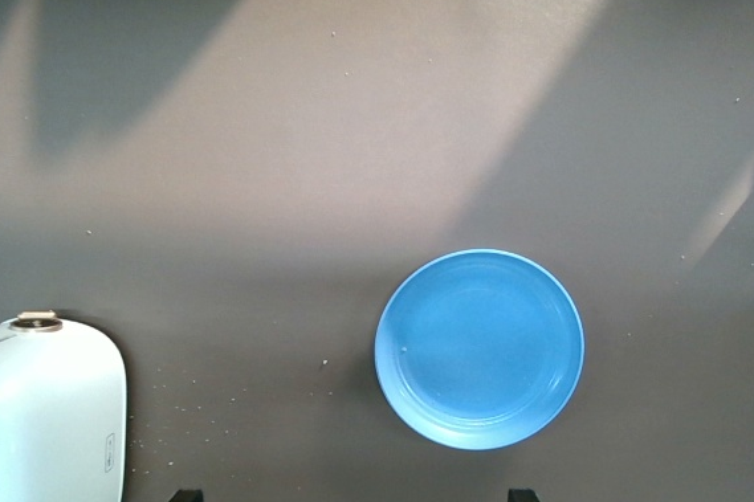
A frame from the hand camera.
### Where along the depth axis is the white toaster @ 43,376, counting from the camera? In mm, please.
I'd say 396 millimetres.

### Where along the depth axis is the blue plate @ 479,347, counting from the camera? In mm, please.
I'd say 508 millimetres.

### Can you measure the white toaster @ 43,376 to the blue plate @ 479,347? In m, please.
0.375 metres or so.

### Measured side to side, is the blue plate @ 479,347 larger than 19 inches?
no

